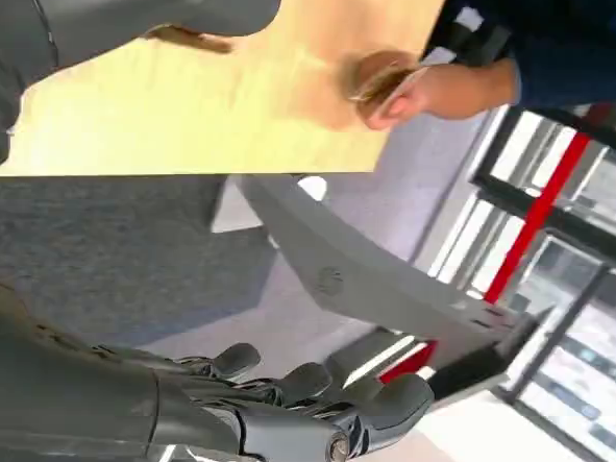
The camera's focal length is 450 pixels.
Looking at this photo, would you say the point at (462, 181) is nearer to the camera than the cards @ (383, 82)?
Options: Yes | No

No

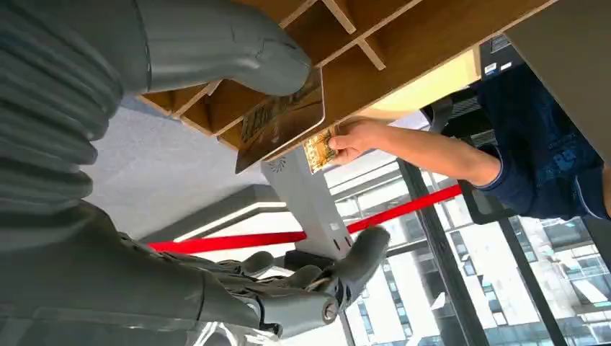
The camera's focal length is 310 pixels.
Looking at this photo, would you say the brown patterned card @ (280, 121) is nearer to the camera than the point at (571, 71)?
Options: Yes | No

Yes

